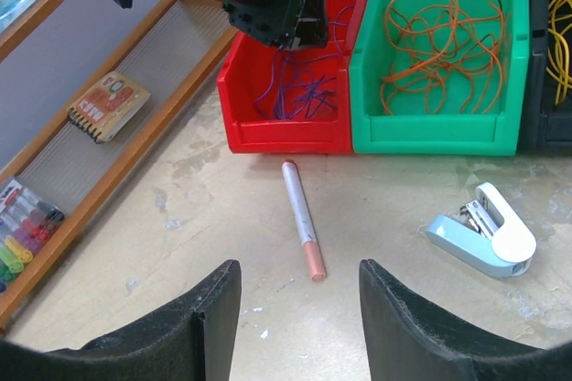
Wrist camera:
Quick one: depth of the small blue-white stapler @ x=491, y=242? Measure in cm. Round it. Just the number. 26
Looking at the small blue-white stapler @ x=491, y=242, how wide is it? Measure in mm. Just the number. 46
